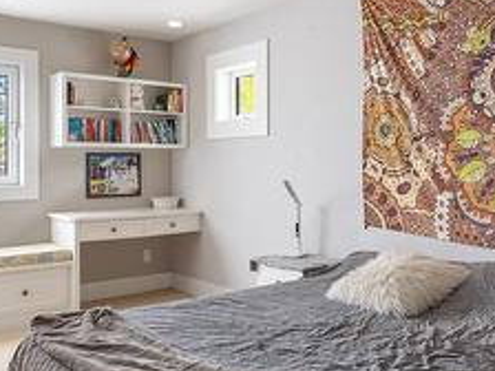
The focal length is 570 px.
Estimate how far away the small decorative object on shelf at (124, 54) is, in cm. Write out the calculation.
Edges: (124, 36), (124, 77)
Real span: about 34.8 cm
Span in the image = 77 - 36 = 41 px
Distance from the camera = focal length * real span / span in the image = 570 * 34.8 / 41 = 483.8 cm
